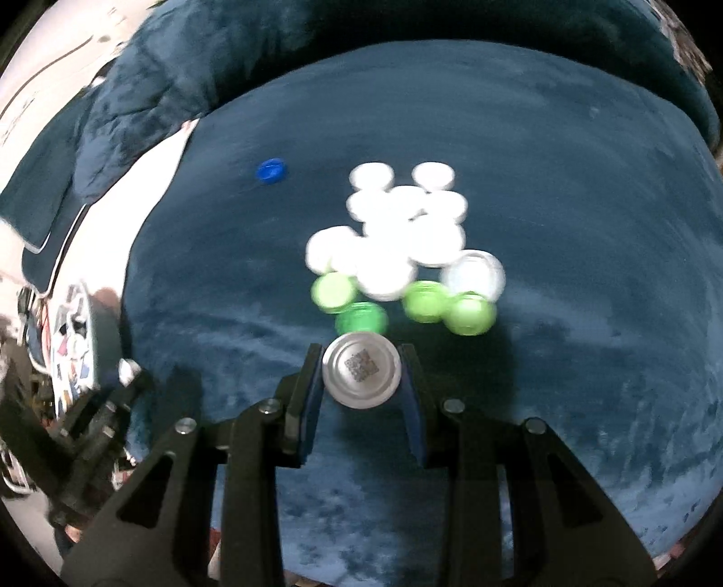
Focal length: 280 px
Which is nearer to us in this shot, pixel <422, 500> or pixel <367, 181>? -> pixel <422, 500>
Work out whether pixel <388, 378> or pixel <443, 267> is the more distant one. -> pixel <443, 267>
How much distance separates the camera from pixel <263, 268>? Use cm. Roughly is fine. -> 24 cm
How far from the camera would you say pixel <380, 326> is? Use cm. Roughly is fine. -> 18 cm
